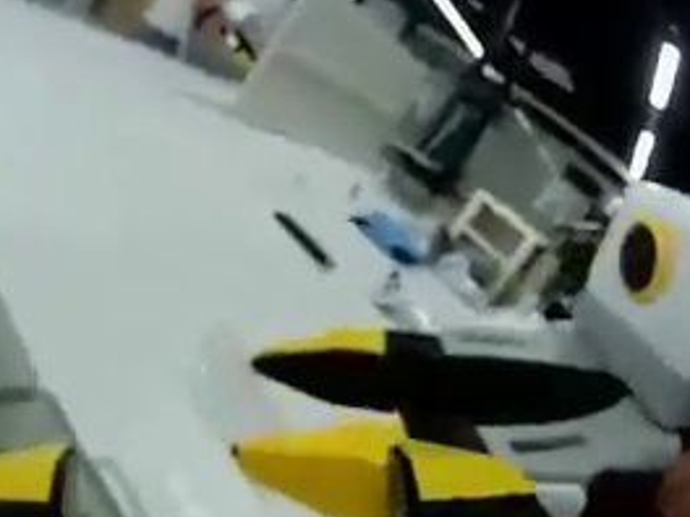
pixel 32,194 distance from pixel 309,30 (mm): 853
3D distance between pixel 456,361 and pixel 476,223 (mm): 1121
depth to pixel 456,361 (mm): 194
pixel 476,223 depth (from camera) (mm): 1276
pixel 291,489 vs pixel 440,453 depth delta (mm): 34
pixel 652,285 camera range (mm): 157
pixel 32,194 depth value (mm): 421
